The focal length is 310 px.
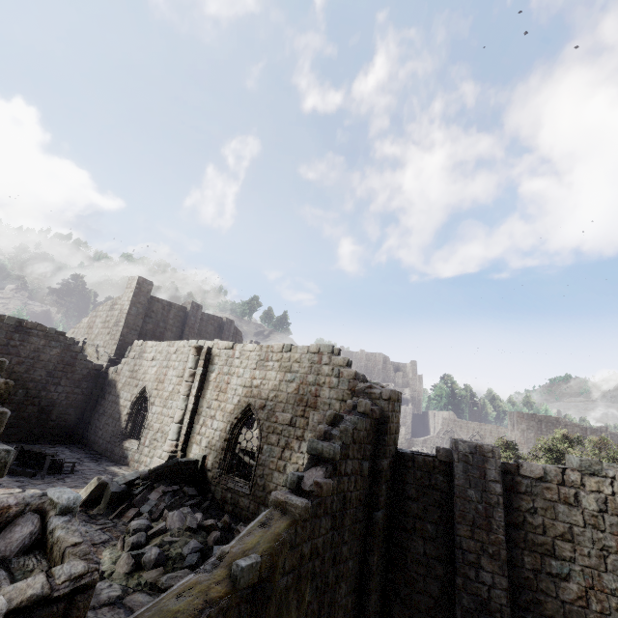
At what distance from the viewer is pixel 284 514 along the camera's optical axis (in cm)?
666

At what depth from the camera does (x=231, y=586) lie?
16.6 ft

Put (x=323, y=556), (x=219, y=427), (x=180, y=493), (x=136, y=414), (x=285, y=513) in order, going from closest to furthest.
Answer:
1. (x=285, y=513)
2. (x=323, y=556)
3. (x=180, y=493)
4. (x=219, y=427)
5. (x=136, y=414)

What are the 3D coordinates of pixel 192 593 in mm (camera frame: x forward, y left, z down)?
(4711, 1774, 4336)

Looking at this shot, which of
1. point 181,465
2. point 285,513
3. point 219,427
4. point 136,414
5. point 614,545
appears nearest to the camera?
point 285,513

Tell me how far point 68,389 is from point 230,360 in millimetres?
12341

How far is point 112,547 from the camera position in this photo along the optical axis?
8289mm

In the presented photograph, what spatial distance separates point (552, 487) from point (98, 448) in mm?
22045

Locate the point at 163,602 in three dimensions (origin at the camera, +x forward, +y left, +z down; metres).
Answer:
(4.46, 2.10, 4.23)

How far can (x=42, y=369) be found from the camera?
1845 cm

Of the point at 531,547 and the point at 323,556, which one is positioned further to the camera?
the point at 531,547

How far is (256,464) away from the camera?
12.3 m

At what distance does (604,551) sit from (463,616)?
422 centimetres

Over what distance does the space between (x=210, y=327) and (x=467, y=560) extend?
25317mm

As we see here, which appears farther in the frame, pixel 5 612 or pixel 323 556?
pixel 323 556

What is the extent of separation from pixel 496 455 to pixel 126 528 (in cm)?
1136

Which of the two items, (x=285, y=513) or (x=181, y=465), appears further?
(x=181, y=465)

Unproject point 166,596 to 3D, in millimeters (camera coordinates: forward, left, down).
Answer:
(4562, 2103, 4242)

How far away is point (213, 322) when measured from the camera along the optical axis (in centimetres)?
2969

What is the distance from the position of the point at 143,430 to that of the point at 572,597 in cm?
1831

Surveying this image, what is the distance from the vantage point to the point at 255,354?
47.6ft

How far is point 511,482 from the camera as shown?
9508 mm

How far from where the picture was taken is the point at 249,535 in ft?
20.0
